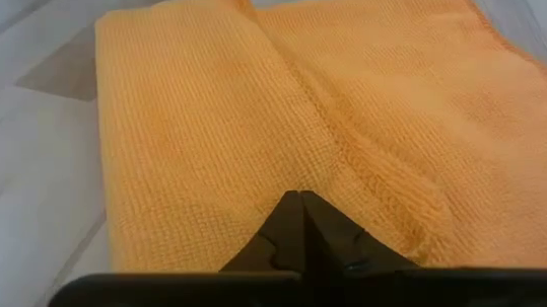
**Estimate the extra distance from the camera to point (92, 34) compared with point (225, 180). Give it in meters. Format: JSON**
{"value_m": 0.070}

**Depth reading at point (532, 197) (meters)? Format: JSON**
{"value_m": 0.120}

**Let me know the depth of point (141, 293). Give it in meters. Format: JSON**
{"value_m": 0.034}

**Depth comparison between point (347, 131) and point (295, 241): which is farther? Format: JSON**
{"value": "point (347, 131)"}

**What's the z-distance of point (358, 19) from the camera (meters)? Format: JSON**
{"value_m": 0.188}

